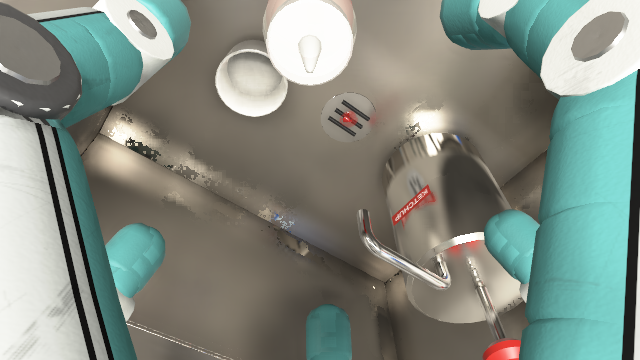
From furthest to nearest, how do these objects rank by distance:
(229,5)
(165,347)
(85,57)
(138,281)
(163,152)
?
(163,152) → (229,5) → (165,347) → (138,281) → (85,57)

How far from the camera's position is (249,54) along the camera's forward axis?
511mm

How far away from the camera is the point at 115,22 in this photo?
0.080m

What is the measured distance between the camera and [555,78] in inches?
2.42

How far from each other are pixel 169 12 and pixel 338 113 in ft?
1.534

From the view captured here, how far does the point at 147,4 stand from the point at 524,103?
1.824ft

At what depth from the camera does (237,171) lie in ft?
2.010

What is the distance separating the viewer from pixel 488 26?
0.306 feet

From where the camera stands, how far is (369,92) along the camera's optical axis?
547 mm

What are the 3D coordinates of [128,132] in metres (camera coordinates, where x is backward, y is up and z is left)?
(-0.573, 0.062, 0.249)

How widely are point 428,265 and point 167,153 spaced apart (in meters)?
0.369

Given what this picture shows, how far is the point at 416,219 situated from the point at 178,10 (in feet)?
1.340

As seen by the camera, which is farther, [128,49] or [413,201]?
[413,201]

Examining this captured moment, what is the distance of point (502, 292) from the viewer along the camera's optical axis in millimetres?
468

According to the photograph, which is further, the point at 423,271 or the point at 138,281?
the point at 423,271

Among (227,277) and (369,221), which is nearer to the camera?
(369,221)

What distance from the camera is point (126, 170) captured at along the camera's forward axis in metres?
0.560

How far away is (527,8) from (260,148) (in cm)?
52.9

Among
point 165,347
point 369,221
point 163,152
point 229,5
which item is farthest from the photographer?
point 163,152

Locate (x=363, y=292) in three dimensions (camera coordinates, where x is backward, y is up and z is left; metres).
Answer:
(-0.698, -0.178, -0.069)

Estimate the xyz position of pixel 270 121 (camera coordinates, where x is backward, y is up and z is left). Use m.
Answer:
(-0.568, 0.075, 0.064)

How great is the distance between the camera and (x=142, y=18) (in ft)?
0.287

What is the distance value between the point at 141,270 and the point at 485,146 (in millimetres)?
539
